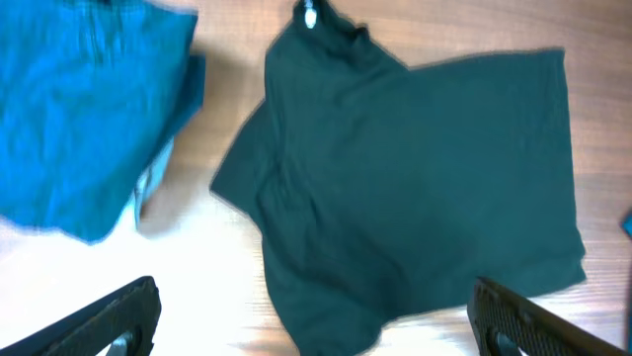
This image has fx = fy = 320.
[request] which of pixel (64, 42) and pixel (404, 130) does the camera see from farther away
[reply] pixel (404, 130)
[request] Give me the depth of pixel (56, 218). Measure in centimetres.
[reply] 28.5
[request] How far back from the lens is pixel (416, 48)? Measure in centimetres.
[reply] 51.8
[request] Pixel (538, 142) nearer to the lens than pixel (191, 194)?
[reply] No
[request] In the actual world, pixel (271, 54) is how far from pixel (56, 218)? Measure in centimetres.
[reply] 33.2
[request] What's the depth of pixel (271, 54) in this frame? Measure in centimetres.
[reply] 47.2
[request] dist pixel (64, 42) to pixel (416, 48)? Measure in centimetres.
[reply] 46.2
